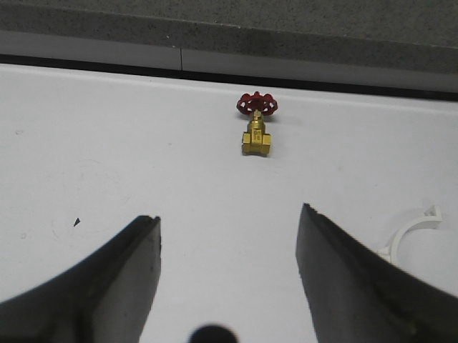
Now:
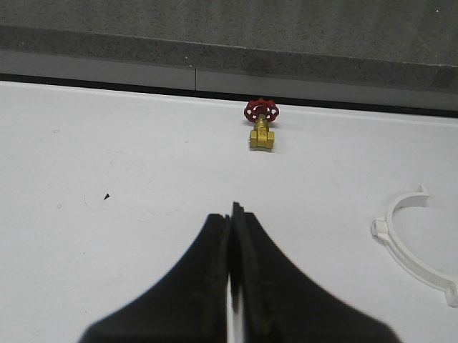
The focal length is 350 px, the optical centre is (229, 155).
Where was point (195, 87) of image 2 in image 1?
[180, 67]
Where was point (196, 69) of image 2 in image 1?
[181, 48]
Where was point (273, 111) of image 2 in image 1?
[271, 105]
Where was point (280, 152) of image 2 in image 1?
[277, 157]
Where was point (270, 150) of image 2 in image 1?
[266, 155]
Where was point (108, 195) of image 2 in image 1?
[78, 220]
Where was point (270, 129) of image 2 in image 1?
[267, 127]
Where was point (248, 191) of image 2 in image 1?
[238, 212]
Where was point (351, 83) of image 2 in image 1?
[365, 66]
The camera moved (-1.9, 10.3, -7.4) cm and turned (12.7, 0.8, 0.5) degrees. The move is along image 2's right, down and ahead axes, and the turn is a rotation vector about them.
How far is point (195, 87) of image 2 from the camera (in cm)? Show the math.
Same point in image 1: (180, 67)
Lens distortion: small
Corrected for the turn = (180, 67) rotated by (-12.7, -0.8, -0.5) degrees = (176, 147)
Parallax in y = 147 − 87 = 60 px
Pixels from centre = 147 − 155 = -8 px
Depth = (focal length × move down − pixels from centre × move ahead) / parallax = (350 × 10.3 − (-8) × (-7.4)) / 60 = (3605 − 59.2) / 60 = 3545.8 / 60 = 59.1 cm
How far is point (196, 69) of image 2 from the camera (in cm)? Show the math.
Same point in image 1: (181, 48)
Lens distortion: small
Corrected for the turn = (181, 48) rotated by (-12.7, -0.8, -0.5) degrees = (177, 129)
Parallax in y = 129 − 69 = 60 px
Pixels from centre = 129 − 155 = -26 px
Depth = (focal length × move down − pixels from centre × move ahead) / parallax = (350 × 10.3 − (-26) × (-7.4)) / 60 = (3605 − 192.4) / 60 = 3412.6 / 60 = 56.9 cm
